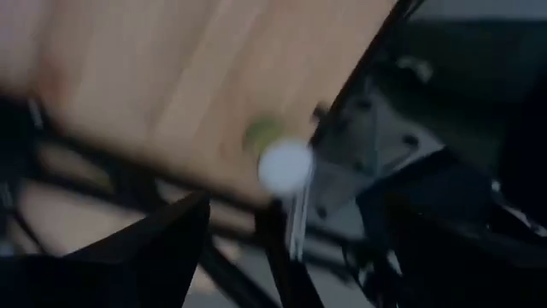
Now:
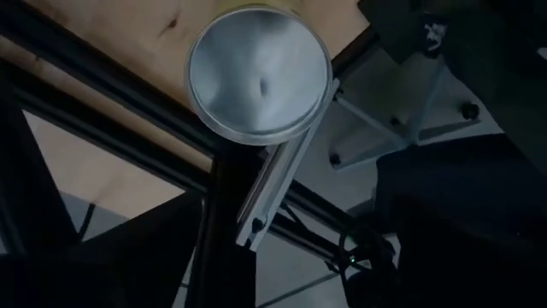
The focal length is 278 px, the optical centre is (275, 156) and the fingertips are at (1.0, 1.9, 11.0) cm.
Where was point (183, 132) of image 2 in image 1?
[233, 204]
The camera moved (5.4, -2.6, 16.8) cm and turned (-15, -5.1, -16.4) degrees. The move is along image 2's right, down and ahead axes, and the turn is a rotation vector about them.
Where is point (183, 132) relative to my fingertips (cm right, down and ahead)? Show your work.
Match in image 1: (233, 204)
Lens distortion: small
Without the rotation = (233, 204) rotated by (15, 5.1, 16.4) degrees = (257, 121)
Disparity in x = 257 - 183 = 74 px
Pixels from centre = 257 - 275 = -18 px
Depth = (focal length · move right - pixels from centre · move ahead) / disparity = (278 · 5.4 - (-18) · 16.8) / 74 = (1501.2 - (-302.4)) / 74 = 1803.6 / 74 = 24.4 cm
Right of the camera = (x - centre x) · depth / focal length = (183 - 275) · 24.4 / 278 = -8.1 cm
Down from the camera = (y - centre y) · depth / focal length = (132 - 156) · 24.4 / 278 = -2.1 cm
From the fingertips = (right, down, depth) - fingertips = (-8.1, -2.1, 24.4) - (1.0, 1.9, 11.0) = (-9.1, -4.0, 13.4) cm
Would closing now pinch that exact spot? no
